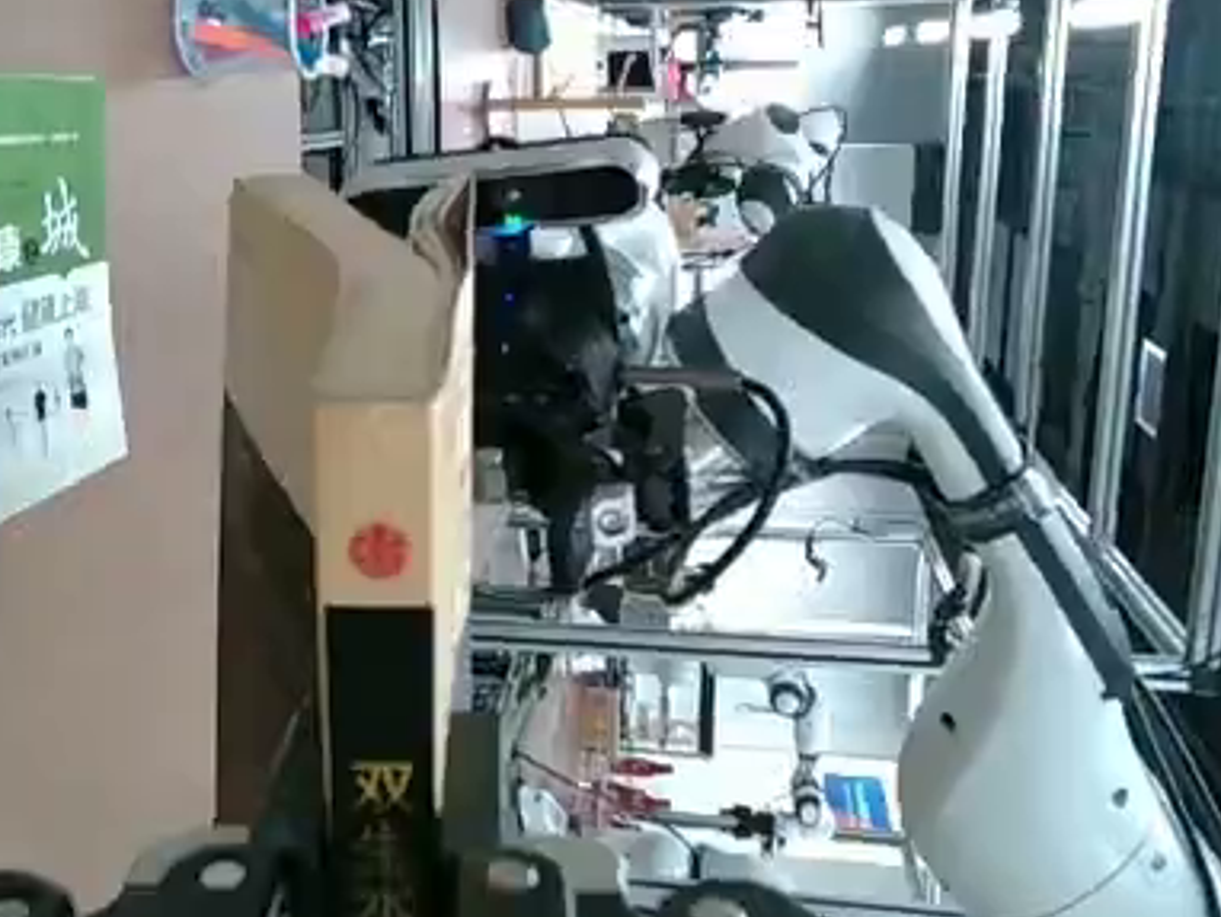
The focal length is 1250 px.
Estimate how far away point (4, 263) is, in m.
0.669
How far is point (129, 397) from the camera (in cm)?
90.7
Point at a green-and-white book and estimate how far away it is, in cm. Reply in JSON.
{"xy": [11, 148], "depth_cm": 66.5}
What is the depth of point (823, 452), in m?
0.537
